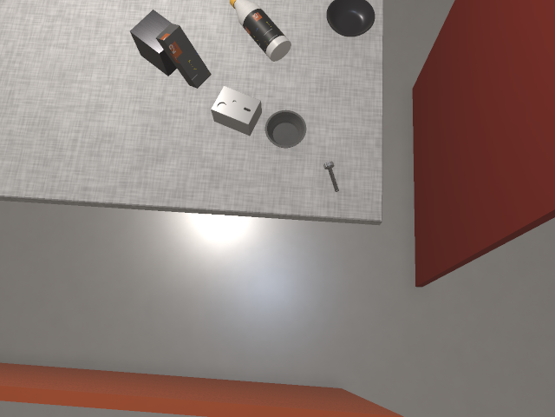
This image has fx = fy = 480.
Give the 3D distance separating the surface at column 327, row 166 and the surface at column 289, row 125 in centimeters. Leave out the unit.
11.4

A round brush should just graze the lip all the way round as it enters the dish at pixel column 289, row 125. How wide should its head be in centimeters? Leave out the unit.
7.0

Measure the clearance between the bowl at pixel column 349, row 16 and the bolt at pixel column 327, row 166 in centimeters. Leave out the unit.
26.9

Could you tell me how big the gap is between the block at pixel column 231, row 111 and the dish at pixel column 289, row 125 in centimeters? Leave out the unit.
2.3

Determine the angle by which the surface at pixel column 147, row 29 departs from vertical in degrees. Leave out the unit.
90

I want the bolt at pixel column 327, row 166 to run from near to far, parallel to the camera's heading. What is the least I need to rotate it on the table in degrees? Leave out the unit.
14

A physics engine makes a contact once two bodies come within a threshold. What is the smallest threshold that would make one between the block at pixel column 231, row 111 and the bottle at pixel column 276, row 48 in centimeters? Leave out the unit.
10.4

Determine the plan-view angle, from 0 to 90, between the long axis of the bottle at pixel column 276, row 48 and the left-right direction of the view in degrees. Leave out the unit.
54

